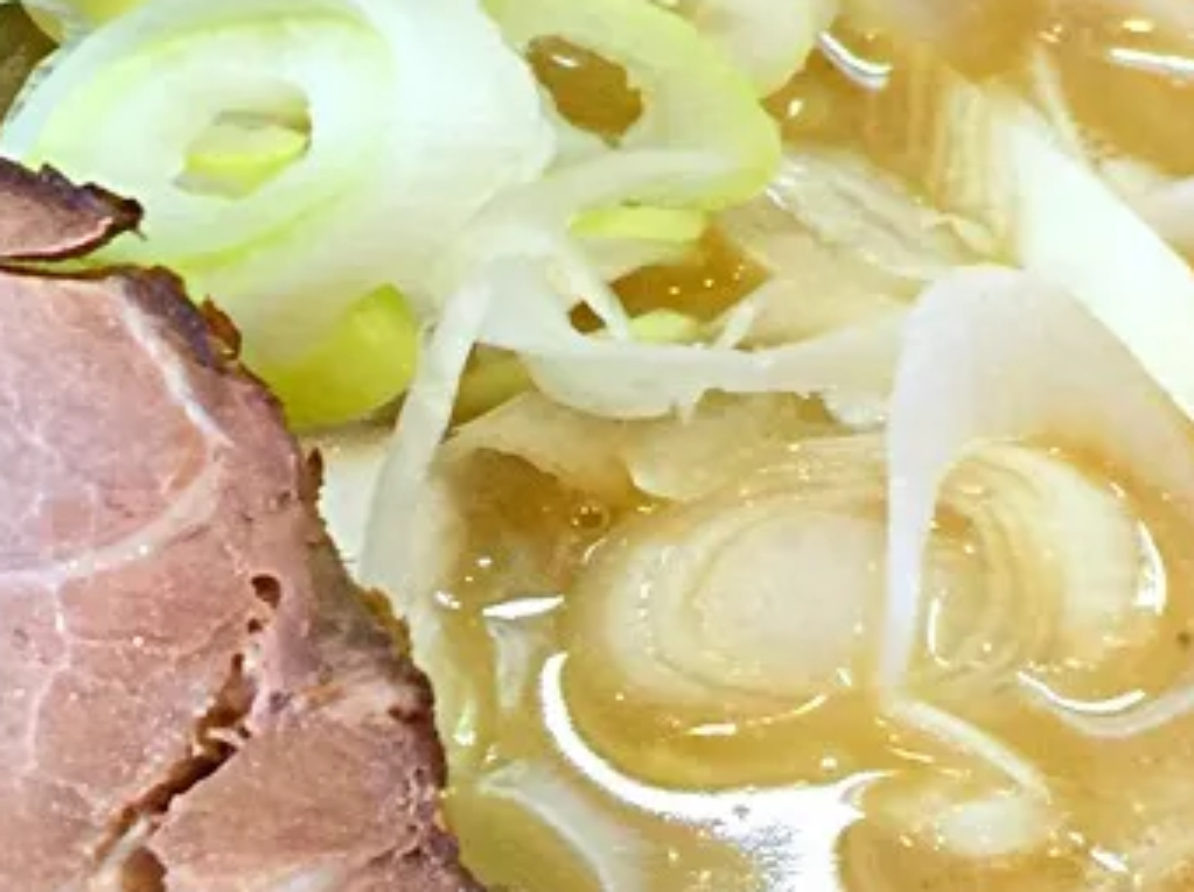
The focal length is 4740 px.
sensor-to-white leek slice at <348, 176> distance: 26.0 cm.
